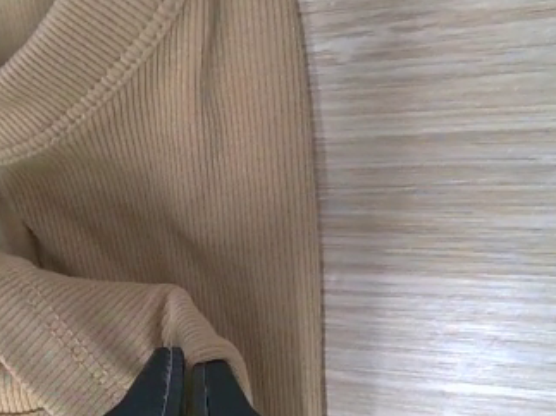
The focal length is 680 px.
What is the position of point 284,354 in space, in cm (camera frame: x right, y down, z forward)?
(0.2, 4.0, 18.4)

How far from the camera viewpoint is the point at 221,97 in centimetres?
17.1

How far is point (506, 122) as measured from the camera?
0.512 feet

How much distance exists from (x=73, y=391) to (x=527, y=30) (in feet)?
0.415

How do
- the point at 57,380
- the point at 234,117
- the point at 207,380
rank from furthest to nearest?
1. the point at 234,117
2. the point at 57,380
3. the point at 207,380

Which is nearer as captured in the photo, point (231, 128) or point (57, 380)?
point (57, 380)

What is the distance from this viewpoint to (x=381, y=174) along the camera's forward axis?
0.168m

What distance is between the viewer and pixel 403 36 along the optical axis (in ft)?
0.517

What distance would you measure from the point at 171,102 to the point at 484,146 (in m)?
0.076

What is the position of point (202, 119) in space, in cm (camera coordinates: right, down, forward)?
(-1.9, -2.2, 17.3)

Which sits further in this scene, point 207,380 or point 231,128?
point 231,128

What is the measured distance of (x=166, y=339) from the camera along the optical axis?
0.153m

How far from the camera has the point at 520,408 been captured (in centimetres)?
17.4

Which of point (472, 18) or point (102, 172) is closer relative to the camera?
point (472, 18)

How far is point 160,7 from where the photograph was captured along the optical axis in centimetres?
16.3

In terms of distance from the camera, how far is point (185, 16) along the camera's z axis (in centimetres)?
16.5

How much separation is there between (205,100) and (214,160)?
1.5 cm

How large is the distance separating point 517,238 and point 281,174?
0.057 metres

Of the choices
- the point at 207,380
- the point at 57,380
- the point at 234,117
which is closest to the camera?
the point at 207,380

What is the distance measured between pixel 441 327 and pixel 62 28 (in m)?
0.120

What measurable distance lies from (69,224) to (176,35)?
0.212 feet

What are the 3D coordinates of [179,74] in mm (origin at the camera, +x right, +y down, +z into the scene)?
(-25, -33, 170)

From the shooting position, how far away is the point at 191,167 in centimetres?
17.8
